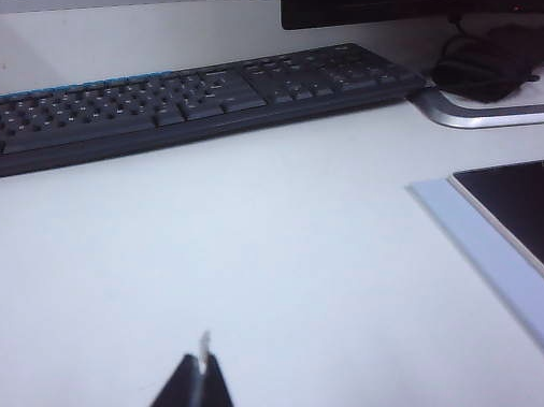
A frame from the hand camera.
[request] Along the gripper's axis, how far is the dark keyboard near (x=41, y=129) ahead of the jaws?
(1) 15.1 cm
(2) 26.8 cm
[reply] (2) 26.8 cm
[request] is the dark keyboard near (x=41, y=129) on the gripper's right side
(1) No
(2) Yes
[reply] (1) No
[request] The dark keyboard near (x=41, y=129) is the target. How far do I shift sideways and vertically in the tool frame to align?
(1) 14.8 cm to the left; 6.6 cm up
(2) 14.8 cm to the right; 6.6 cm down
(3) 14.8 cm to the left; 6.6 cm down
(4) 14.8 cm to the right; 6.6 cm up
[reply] (3) 14.8 cm to the left; 6.6 cm down
